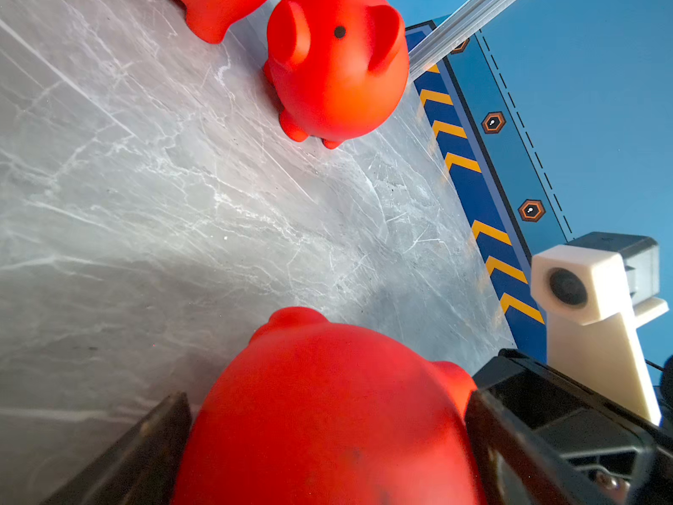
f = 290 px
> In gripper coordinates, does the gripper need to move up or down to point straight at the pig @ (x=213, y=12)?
Move the gripper up.
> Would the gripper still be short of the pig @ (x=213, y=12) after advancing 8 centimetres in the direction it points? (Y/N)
Y
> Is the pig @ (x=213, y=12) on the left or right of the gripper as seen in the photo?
Left!
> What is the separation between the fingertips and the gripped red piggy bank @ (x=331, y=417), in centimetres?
The gap is 2.5 centimetres.
